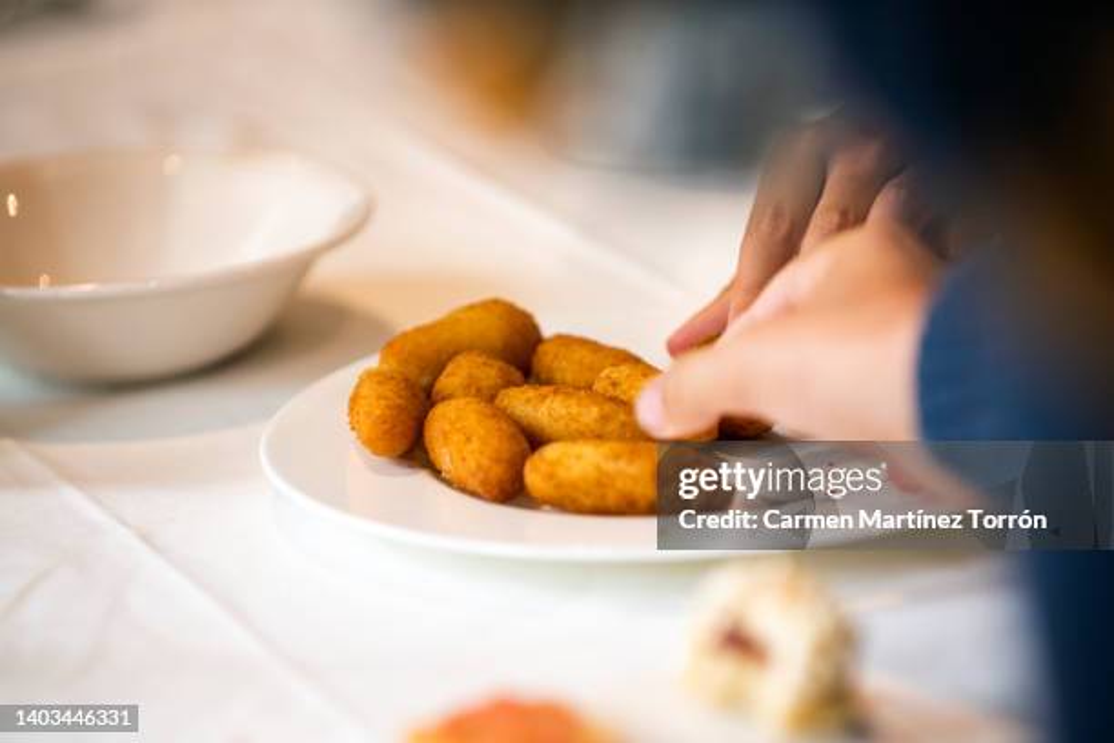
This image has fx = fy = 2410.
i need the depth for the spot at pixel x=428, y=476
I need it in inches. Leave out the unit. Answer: 33.1
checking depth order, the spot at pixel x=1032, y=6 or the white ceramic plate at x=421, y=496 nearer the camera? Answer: spot at pixel x=1032, y=6
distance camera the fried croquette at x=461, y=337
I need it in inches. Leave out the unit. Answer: 36.6
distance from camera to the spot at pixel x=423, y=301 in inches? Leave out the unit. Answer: 43.5
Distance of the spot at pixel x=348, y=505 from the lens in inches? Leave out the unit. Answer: 32.1
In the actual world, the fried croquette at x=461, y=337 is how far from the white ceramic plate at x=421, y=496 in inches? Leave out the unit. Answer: 4.8
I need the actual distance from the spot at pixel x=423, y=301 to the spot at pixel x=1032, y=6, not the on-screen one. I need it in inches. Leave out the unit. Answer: 21.6
